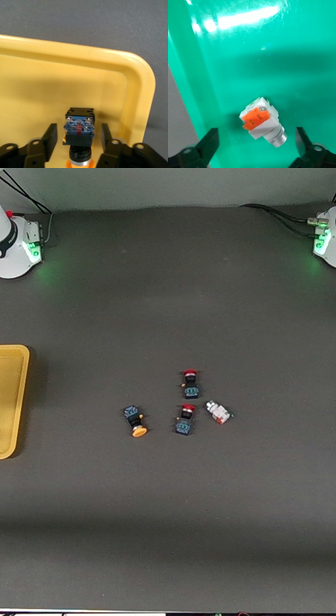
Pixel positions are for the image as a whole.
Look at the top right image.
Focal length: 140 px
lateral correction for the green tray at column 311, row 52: right
